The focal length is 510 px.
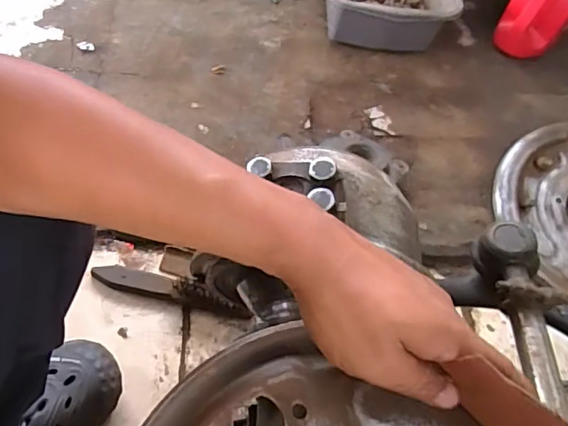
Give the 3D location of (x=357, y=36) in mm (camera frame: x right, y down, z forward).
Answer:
(137, -355, 1029)

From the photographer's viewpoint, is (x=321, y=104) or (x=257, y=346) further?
(x=321, y=104)

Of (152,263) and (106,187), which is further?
(152,263)

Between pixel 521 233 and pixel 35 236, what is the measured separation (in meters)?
0.38

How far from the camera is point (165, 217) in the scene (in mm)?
270

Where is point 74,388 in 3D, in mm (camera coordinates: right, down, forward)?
(-250, 205, 580)

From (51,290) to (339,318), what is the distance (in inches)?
7.57

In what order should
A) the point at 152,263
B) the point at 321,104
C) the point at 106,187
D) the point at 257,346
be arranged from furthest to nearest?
the point at 321,104 → the point at 152,263 → the point at 257,346 → the point at 106,187

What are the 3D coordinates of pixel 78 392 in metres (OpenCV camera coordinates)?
(-0.244, 0.208, 0.578)

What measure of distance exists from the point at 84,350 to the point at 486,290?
449mm

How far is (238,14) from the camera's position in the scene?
3.488 ft

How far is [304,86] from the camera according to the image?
0.98 metres

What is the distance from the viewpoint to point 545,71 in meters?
1.09

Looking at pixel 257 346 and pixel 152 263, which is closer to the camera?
pixel 257 346

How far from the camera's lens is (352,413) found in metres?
0.33

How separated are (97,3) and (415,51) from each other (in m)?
0.67

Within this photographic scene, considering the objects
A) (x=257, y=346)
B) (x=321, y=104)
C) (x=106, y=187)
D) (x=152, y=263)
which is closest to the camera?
(x=106, y=187)

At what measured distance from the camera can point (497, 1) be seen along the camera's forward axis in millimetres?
1214

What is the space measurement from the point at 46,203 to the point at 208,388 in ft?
0.51

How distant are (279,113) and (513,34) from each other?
0.51 meters

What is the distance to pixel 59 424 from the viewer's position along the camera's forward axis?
1.836 feet

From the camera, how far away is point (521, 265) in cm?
44.3

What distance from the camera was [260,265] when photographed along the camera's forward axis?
0.29 metres
